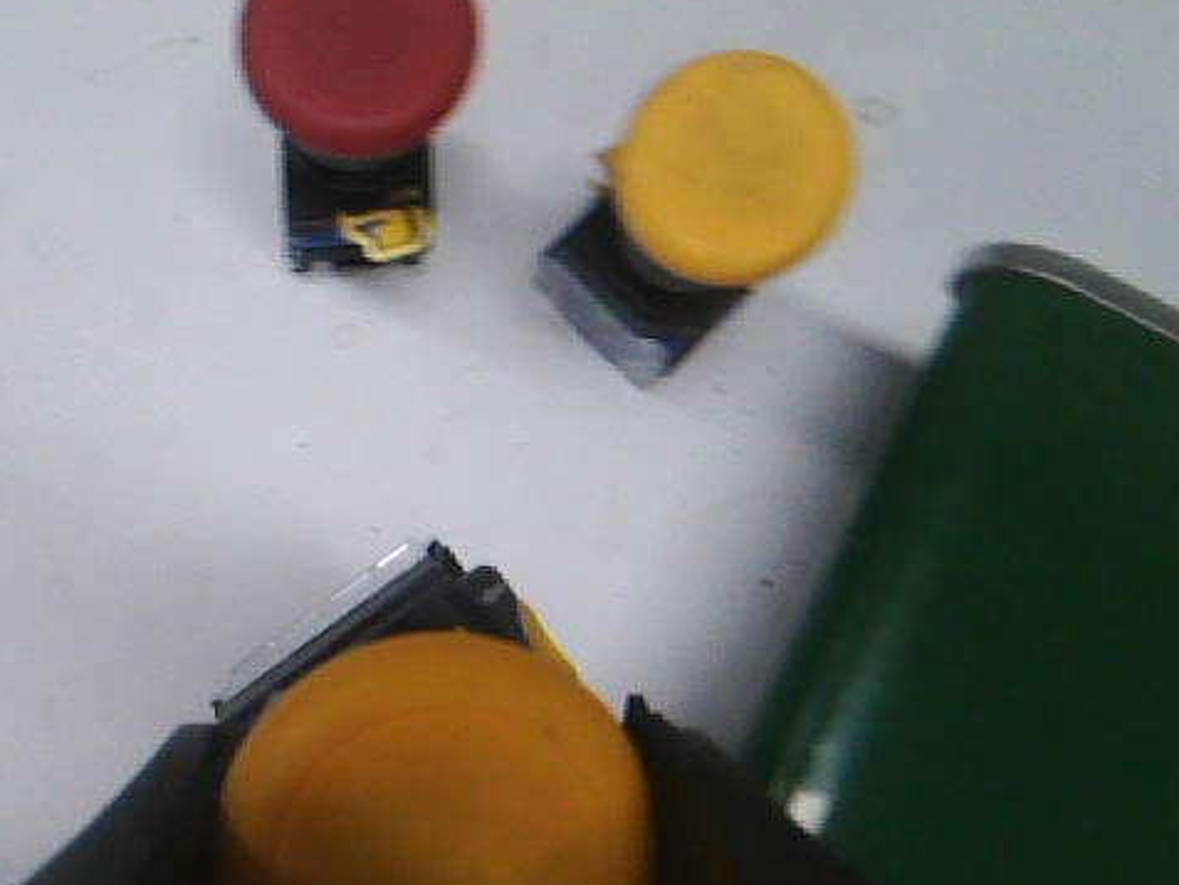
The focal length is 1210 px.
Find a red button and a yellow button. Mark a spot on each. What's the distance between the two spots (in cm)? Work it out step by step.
Red button: pixel (357, 70), depth ~ 19.0 cm
Yellow button: pixel (735, 156), depth ~ 19.3 cm
Offset across the image ~ 6.1 cm
Depth offset = 19.3 - 19.0 = 0.3 cm
Straight-line distance = sqrt(offset across the image**2 + depth offset**2) = sqrt(6.1**2 + 0.3**2) = 6.1 cm
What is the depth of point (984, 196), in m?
0.275
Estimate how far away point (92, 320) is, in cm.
26.0
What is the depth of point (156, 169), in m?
0.263
